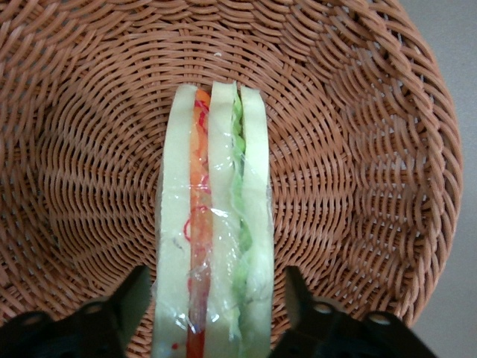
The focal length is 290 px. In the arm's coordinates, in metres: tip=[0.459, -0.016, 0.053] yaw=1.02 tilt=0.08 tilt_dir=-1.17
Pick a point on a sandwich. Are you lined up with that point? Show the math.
Sandwich: pixel (212, 216)
Where the gripper would land: (225, 244)
Gap right in the picture: about 0.002 m
Gap up in the picture: about 0.048 m
Picture right, in the arm's axes = (cos(yaw), sin(yaw)) = (cos(1.02), sin(1.02)) = (0.523, 0.852)
Picture up, in the arm's axes = (-sin(yaw), cos(yaw)) = (-0.852, 0.523)
Move = gap right * picture right + gap up * picture up = 0.002 * (0.523, 0.852) + 0.048 * (-0.852, 0.523) = (-0.040, 0.027) m
New position = tip + move = (0.459, -0.016) + (-0.040, 0.027) = (0.419, 0.011) m
Distance to move = sqrt((-0.040)^2 + 0.027^2) = 0.048 m
Lined up (within 0.02 m)? 0.048 >= 0.02, so no
